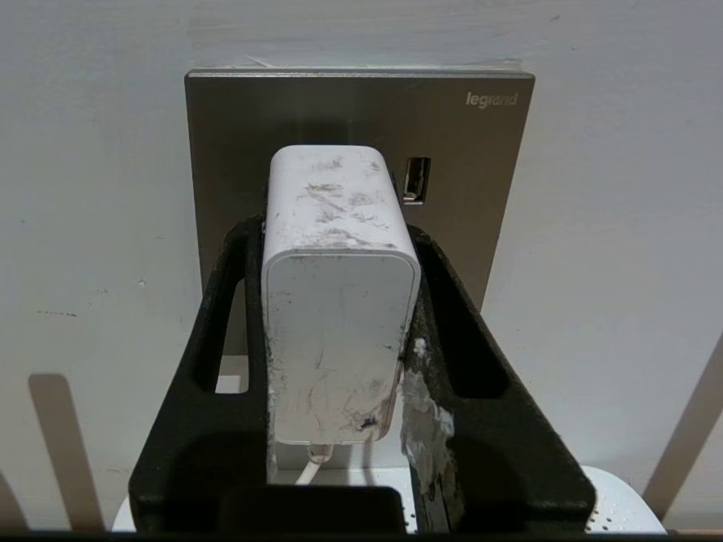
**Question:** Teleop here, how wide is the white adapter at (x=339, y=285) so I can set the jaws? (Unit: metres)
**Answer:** 0.029 metres

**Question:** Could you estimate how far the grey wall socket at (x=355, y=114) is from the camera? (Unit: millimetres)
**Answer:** 136 millimetres

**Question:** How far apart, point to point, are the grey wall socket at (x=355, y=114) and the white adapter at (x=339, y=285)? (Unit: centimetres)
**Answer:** 5.7 centimetres

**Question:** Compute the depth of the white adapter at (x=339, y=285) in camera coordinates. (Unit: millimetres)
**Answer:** 98 millimetres

